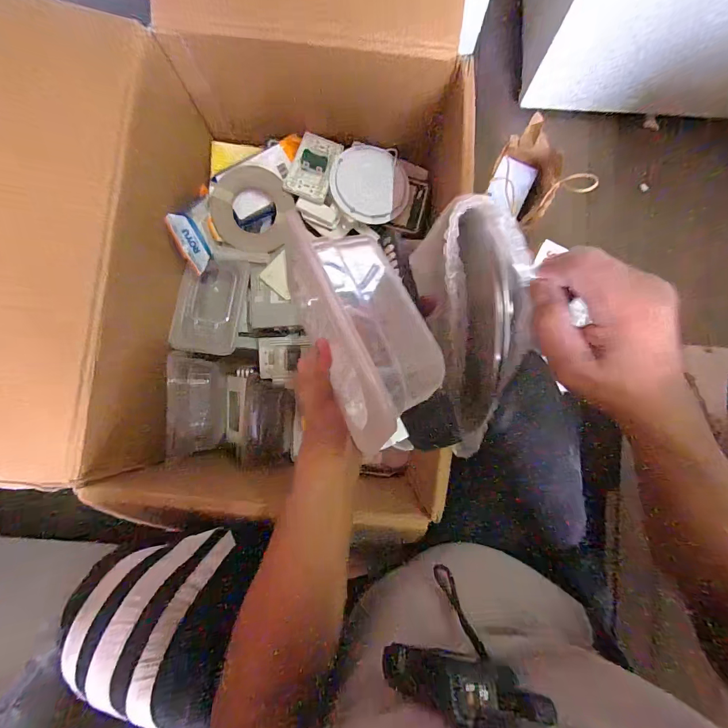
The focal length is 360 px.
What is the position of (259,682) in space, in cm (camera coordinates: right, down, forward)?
(-7.9, 24.0, 27.4)

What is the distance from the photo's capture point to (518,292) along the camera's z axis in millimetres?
253

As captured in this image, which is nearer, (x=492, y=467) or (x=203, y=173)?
(x=492, y=467)

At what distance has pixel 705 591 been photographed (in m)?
0.256

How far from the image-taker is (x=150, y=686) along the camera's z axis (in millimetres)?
290

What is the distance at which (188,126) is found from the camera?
0.573m

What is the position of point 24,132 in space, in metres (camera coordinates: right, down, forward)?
(-0.425, -0.290, 0.456)

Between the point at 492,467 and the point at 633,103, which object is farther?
the point at 633,103

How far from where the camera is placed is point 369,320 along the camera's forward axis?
0.945 feet

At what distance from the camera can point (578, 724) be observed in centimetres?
20.8

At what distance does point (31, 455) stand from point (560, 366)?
26.65 inches

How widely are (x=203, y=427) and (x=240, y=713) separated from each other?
403mm

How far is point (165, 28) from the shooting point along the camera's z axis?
473 millimetres

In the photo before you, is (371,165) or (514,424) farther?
(371,165)

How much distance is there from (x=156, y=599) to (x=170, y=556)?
39mm

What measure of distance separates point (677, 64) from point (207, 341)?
1.111 meters

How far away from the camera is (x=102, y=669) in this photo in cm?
28.1

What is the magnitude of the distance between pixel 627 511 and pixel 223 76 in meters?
0.747

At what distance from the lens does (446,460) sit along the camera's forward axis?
0.412m

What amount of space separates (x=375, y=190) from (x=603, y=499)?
544 mm

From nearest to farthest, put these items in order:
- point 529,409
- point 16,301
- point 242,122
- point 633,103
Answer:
point 529,409 → point 16,301 → point 242,122 → point 633,103

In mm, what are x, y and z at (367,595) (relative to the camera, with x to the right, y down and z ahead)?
(4, 230, 362)

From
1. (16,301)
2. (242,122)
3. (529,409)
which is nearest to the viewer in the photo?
(529,409)
